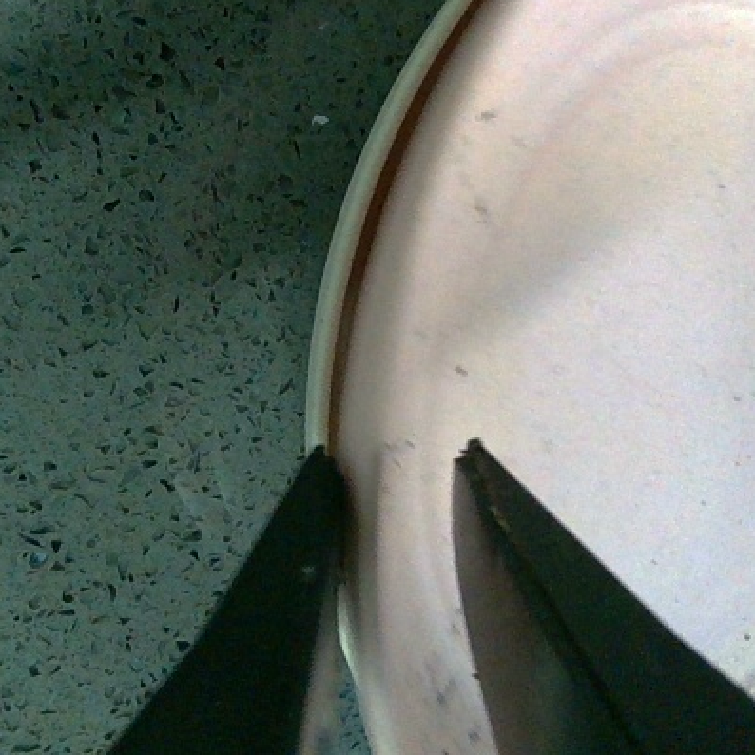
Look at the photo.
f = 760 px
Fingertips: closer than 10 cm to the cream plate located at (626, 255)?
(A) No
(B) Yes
B

